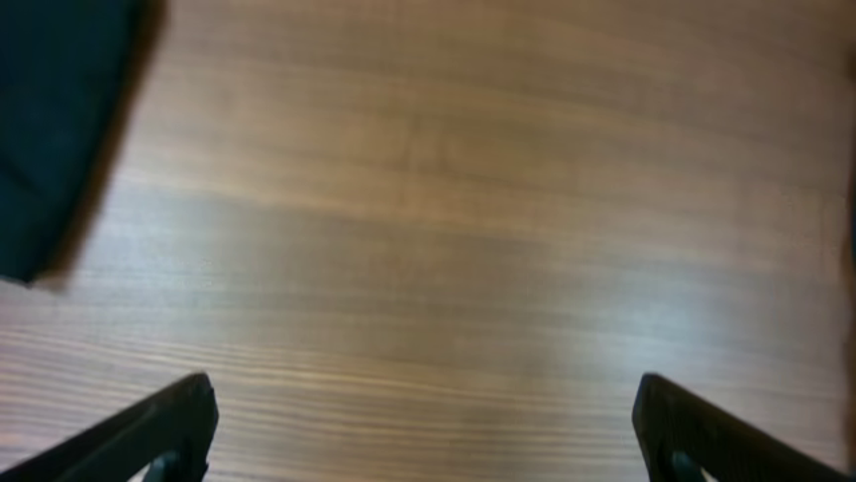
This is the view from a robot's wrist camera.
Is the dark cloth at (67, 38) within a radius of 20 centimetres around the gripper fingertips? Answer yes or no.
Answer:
No.
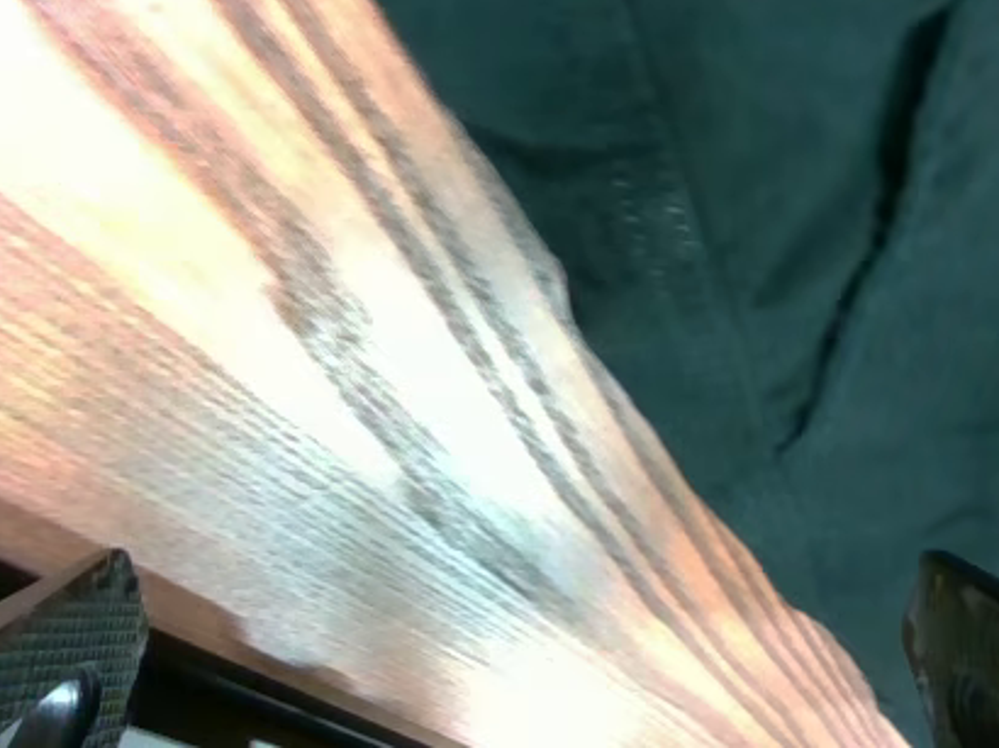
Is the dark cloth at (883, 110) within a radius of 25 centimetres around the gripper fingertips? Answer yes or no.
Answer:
Yes.
